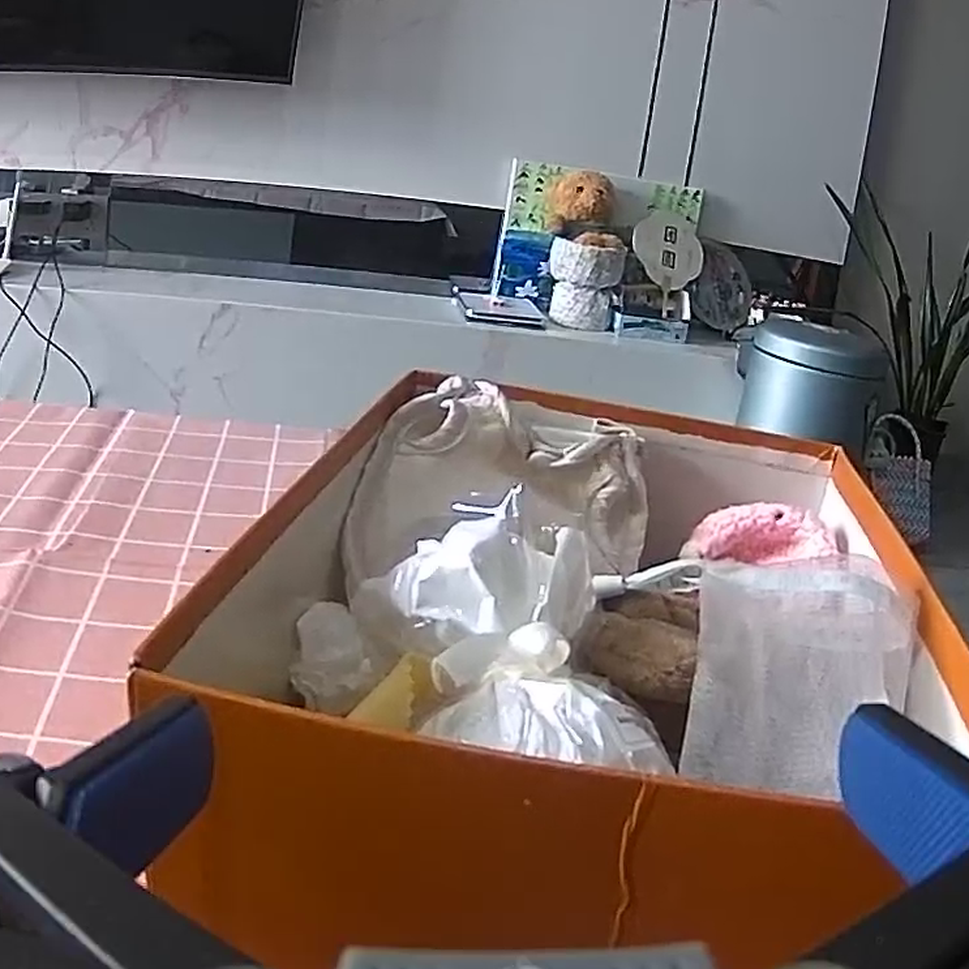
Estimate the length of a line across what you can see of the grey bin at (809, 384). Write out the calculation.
Actual span ≈ 24.3 cm
Edges: (737, 360), (870, 401)
Span in the image = sqrt((870 - 737)^2 + (401 - 360)^2) = 139 px
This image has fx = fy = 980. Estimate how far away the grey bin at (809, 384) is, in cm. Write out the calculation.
Distance = focal length * actual span / span in the image = 980 * 24.3 / 139 = 171.3 cm
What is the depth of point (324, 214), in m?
1.800
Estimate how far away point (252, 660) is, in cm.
27.5
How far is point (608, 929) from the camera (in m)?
0.197
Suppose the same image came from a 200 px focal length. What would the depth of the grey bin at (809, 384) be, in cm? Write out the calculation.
Distance = focal length * actual span / span in the image = 200 * 24.3 / 139 = 35.0 cm
